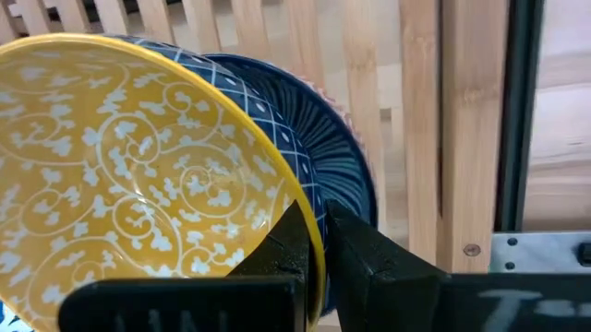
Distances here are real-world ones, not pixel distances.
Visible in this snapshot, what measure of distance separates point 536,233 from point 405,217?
227 mm

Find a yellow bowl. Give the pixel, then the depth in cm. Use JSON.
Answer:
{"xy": [139, 175], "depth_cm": 13.0}

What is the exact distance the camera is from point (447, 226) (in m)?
0.18

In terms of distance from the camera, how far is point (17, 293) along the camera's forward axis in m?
0.11

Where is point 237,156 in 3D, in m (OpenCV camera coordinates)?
(-0.022, -0.004, 0.120)

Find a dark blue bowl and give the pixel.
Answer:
(332, 148)

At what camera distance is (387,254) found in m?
0.07

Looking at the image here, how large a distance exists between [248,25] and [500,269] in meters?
0.37

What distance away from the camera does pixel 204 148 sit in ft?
0.40

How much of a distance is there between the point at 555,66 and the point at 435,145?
0.684 ft

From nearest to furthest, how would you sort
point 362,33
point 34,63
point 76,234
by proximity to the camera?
point 34,63
point 76,234
point 362,33

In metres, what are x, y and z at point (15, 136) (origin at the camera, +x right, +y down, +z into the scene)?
(-0.099, -0.011, 0.105)

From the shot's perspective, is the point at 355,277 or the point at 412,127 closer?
the point at 355,277

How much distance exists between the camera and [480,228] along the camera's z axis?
0.17 m

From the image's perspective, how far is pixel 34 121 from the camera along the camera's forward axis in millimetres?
105

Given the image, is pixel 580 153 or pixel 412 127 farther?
pixel 580 153

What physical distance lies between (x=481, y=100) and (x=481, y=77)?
0.01m

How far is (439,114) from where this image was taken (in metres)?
0.17

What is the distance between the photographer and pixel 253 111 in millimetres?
81
